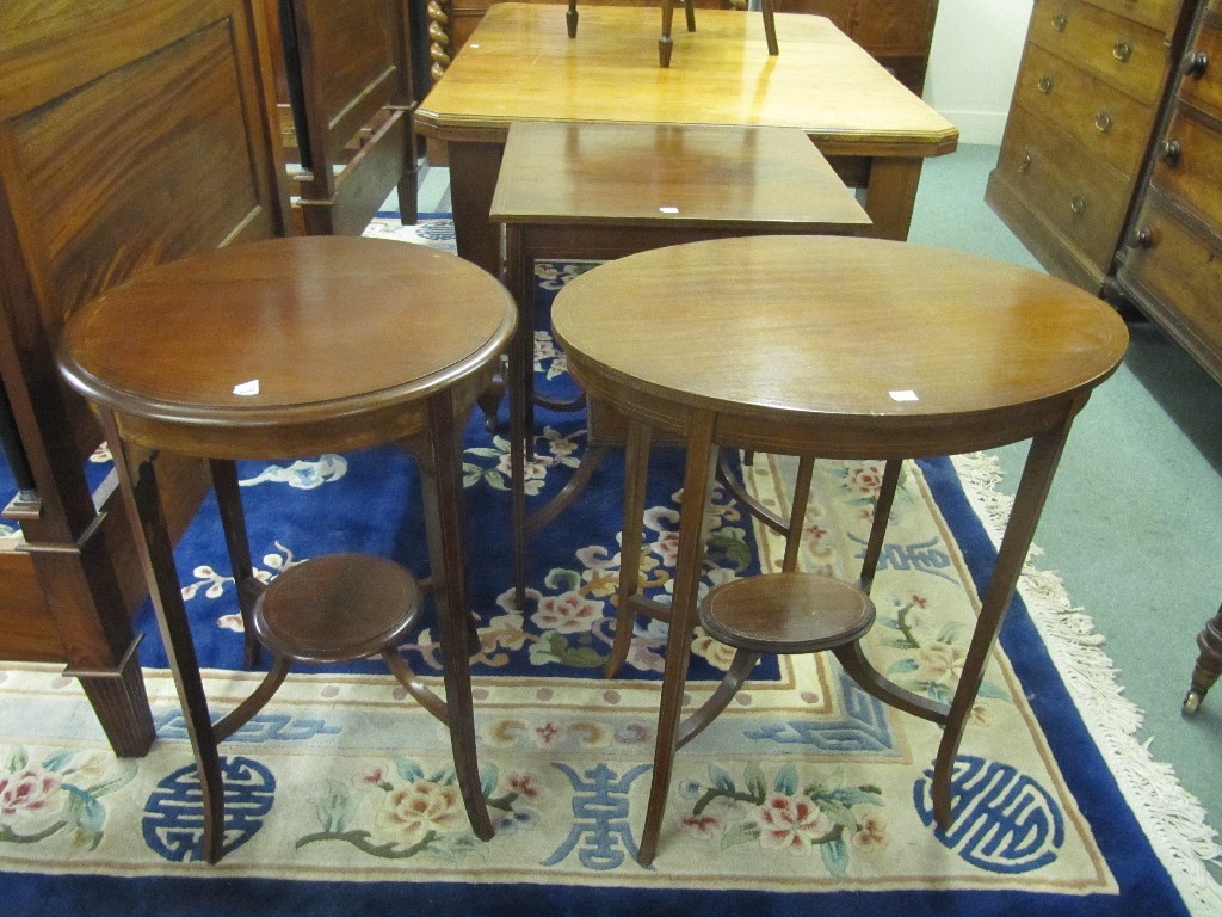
the slender tapered leg at (452, 596) width, estimated - 0.04 m
the curved table leg at (680, 616) aperture needed - 0.03 m
d(the curved table leg at (680, 616), the slender tapered leg at (452, 596)) - 0.31 m
deeper of the curved table leg at (680, 616) and the drawer front at (1065, 186) - the drawer front
camera range to the slender tapered leg at (452, 596) - 1.87 m
